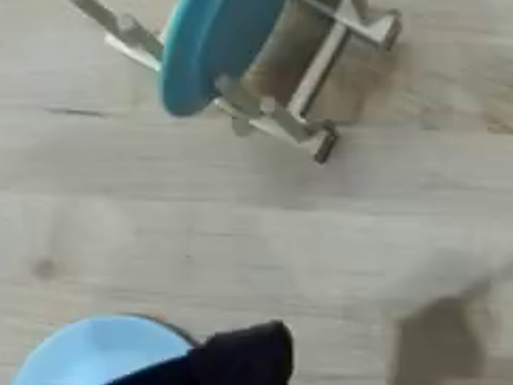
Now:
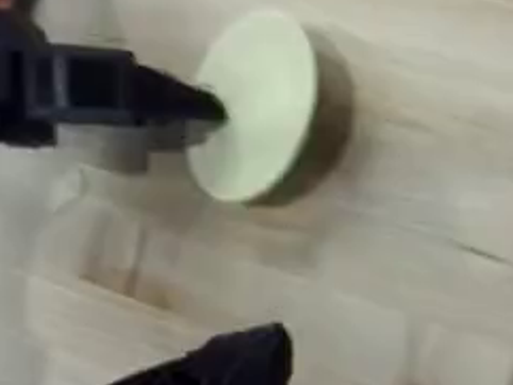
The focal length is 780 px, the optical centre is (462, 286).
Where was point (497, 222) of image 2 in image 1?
[89, 77]
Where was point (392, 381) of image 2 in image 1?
[18, 265]
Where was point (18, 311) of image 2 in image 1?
out of view
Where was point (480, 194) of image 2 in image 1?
[64, 53]
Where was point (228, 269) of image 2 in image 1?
out of view
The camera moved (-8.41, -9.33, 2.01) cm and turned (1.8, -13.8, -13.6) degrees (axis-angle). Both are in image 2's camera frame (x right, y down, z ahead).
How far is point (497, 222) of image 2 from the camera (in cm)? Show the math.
Match in image 1: (89, 77)
Lens distortion: small
Without the rotation = (89, 77) rotated by (-1.8, 13.8, 13.6) degrees = (351, 63)
Shift in y = 63 - 222 = -159 px
Pixels from centre = 63 - 286 = -223 px
Depth = (focal length * move down - pixels from centre * move ahead) / shift = (780 * (-9.33) - (-223) * 2.01) / (-159) = (-7277.4 - (-448.23)) / (-159) = -6829.17 / (-159) = 43.0 cm
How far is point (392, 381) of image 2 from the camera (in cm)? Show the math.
Match in image 1: (18, 265)
Lens distortion: small
Without the rotation = (18, 265) rotated by (-1.8, 13.8, 13.6) degrees = (252, 217)
Shift in y = 217 - 381 = -164 px
Pixels from centre = 217 - 286 = -69 px
Depth = (focal length * move down - pixels from centre * move ahead) / shift = (780 * (-9.33) - (-69) * 2.01) / (-164) = (-7277.4 - (-138.69)) / (-164) = -7138.71 / (-164) = 43.5 cm
